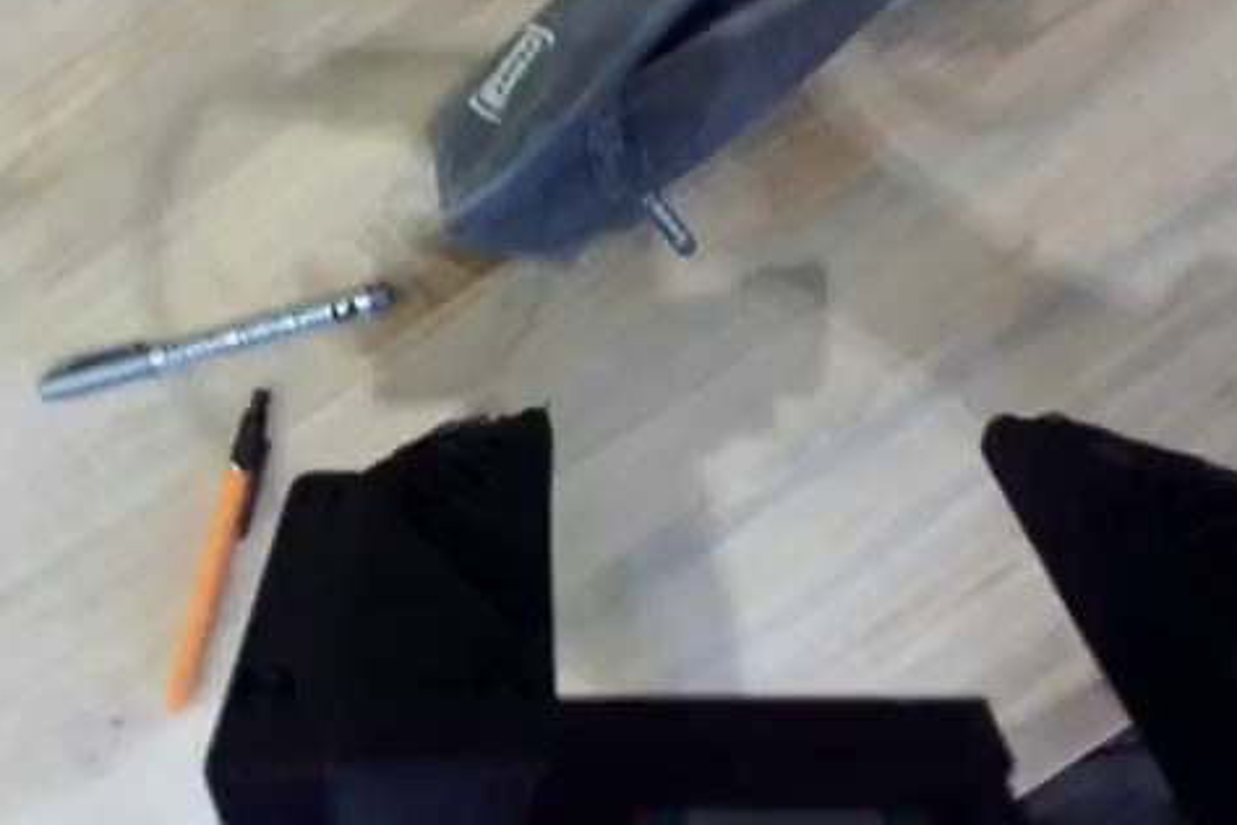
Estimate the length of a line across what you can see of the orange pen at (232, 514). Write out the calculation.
Actual size ≈ 14.3 cm
Edge pixels: (173, 712), (268, 394)
Size in pixels = √((268 - 173)² + (712 - 394)²) = 332 px
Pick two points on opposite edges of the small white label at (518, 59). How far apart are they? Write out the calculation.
Actual size ≈ 3.8 cm
Edge pixels: (480, 115), (541, 28)
Size in pixels = √((541 - 480)² + (115 - 28)²) = 106 px
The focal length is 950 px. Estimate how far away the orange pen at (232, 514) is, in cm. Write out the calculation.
Distance = focal length × actual size / size in pixels = 950 × 14.3 / 332 = 40.9 cm
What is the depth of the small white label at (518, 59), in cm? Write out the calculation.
Distance = focal length × actual size / size in pixels = 950 × 3.8 / 106 = 34.1 cm
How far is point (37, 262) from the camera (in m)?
0.38
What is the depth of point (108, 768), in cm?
41.2
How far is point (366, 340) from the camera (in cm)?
39.5
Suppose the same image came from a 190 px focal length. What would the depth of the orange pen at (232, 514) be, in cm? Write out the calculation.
Distance = focal length × actual size / size in pixels = 190 × 14.3 / 332 = 8.2 cm
